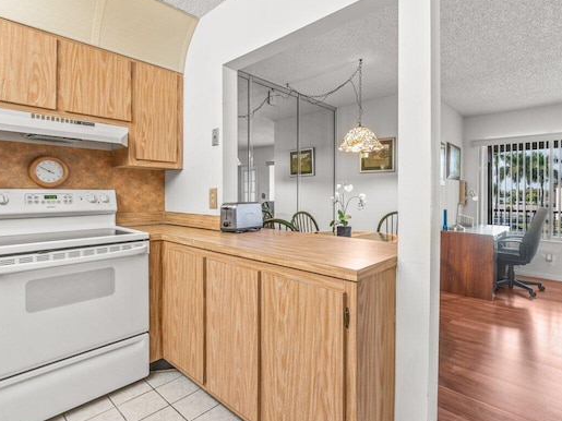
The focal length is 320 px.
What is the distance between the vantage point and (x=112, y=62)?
216cm

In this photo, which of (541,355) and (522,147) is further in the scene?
(522,147)

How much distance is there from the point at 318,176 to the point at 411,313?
379cm

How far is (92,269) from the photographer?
1757 millimetres

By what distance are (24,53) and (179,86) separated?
3.03 ft

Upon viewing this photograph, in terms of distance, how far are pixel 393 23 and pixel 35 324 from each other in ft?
9.71

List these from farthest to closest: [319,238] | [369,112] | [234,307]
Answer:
[369,112], [319,238], [234,307]

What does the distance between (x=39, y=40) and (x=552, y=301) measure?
16.6 ft

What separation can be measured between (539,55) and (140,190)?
370cm

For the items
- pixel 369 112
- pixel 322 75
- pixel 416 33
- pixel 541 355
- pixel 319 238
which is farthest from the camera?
pixel 369 112

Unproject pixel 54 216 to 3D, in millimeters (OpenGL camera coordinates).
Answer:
(-1446, -38, -2121)

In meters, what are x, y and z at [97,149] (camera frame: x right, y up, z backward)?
(-1.33, 0.44, -2.39)

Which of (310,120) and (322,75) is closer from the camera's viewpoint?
(322,75)

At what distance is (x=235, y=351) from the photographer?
1508 millimetres

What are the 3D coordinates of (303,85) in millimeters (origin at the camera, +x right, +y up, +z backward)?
(293, 1557, -3925)

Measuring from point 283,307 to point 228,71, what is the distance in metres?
1.65

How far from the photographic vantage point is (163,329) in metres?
2.04

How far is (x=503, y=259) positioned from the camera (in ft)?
12.3

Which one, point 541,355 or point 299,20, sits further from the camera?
point 541,355

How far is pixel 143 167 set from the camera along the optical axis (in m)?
2.38

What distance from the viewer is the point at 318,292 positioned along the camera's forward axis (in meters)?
1.15

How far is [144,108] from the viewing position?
2321mm

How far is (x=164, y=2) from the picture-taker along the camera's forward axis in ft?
7.06
